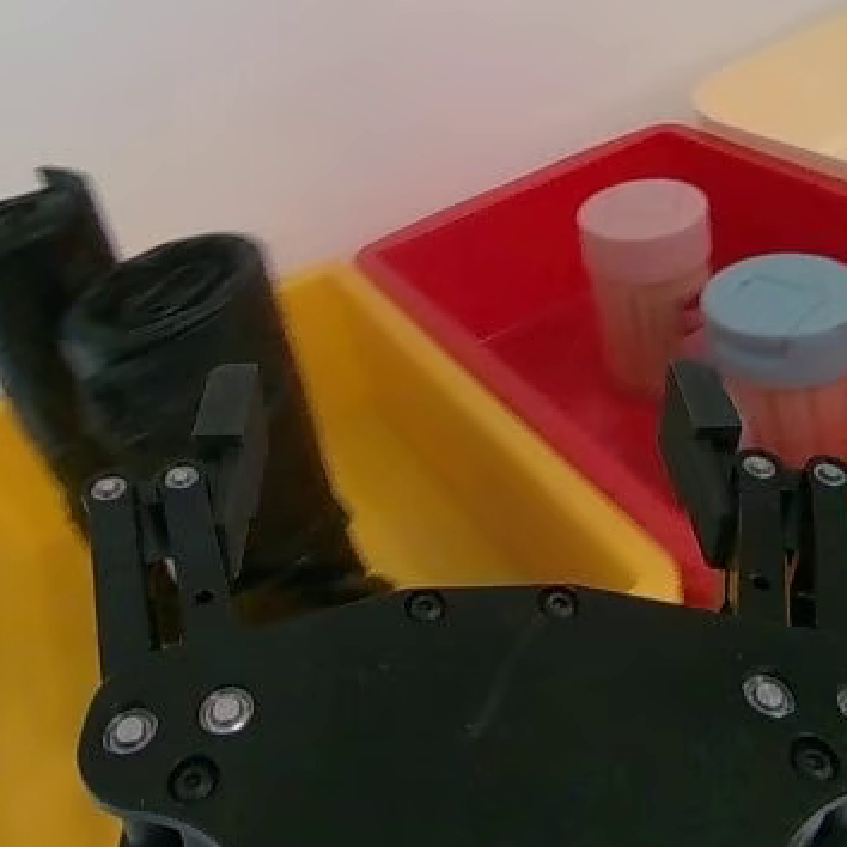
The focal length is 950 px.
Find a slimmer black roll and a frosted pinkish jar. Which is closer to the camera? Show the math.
Slimmer black roll: pixel (13, 288), depth: about 25.8 cm
Frosted pinkish jar: pixel (642, 278), depth: about 36.4 cm
Comparison: 25.8 < 36.4
Answer: slimmer black roll
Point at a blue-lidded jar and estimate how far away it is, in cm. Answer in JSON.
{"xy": [785, 343], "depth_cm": 28.3}
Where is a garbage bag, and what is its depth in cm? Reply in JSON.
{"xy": [166, 314], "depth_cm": 20.5}
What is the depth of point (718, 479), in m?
0.154
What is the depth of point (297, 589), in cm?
24.2
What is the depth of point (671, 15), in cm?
53.7
